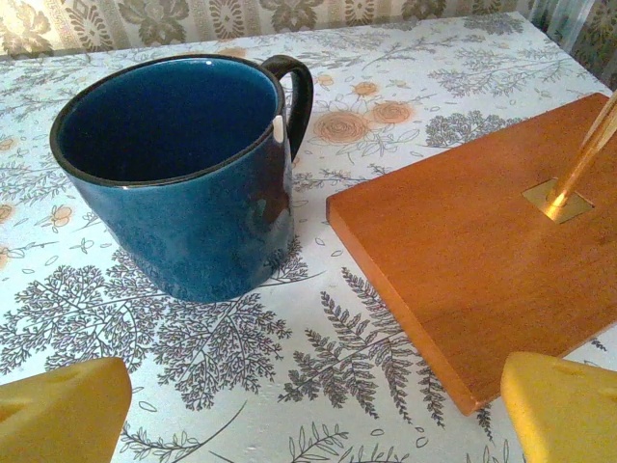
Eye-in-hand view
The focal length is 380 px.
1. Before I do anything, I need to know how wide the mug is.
8.1cm.
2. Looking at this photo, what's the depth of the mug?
19.2cm.
